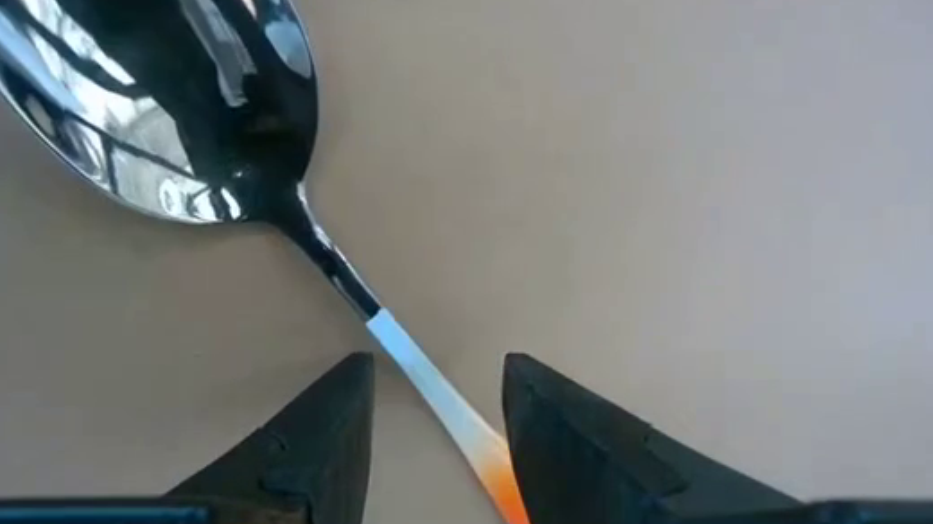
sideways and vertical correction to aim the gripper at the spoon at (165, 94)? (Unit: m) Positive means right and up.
(-0.048, 0.051)
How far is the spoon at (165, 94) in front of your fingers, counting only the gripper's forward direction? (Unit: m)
0.007
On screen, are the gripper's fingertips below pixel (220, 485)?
no
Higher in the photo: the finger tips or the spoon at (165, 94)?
the spoon at (165, 94)
